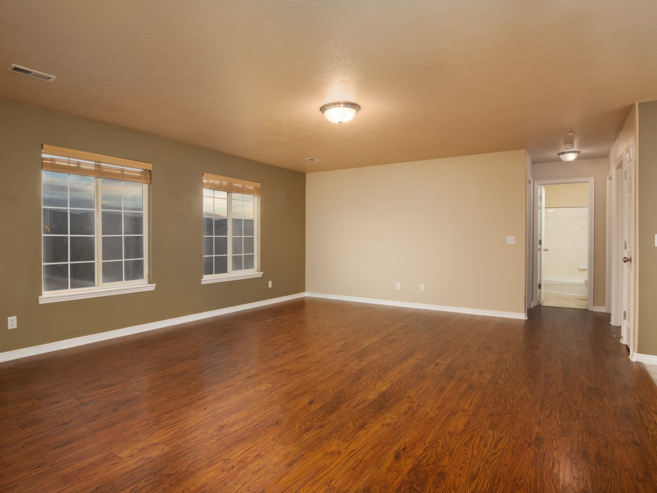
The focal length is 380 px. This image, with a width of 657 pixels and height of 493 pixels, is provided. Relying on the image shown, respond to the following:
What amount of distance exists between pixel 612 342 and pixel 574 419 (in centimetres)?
253

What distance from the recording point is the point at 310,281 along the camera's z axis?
7874mm

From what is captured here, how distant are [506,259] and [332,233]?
3157 mm

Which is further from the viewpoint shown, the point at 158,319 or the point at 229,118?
the point at 158,319

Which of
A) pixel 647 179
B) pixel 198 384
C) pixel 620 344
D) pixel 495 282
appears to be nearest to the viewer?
pixel 198 384

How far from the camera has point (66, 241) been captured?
4.14 m

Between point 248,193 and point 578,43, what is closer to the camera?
point 578,43

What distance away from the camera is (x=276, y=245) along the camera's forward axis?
7.08 metres

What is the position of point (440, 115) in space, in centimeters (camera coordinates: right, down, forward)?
(120, -140, 411)

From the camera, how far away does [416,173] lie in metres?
6.60

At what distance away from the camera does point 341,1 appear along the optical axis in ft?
7.08

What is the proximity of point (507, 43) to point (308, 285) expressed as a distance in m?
5.93

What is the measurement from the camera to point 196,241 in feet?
18.1

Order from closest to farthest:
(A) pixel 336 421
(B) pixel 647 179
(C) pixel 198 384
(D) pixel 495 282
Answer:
(A) pixel 336 421 → (C) pixel 198 384 → (B) pixel 647 179 → (D) pixel 495 282

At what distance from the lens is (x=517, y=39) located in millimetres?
2585

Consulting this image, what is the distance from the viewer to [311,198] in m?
7.79

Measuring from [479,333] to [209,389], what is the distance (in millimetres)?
3461

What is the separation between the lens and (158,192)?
16.3 feet

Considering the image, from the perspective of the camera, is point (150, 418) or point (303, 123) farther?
point (303, 123)

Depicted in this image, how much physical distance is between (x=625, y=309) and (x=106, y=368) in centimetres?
560

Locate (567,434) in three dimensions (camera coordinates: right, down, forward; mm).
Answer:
(1500, 1178, 2429)

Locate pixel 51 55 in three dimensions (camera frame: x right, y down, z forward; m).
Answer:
(-2.05, -1.41, 2.72)

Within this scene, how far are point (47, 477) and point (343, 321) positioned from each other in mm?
3975
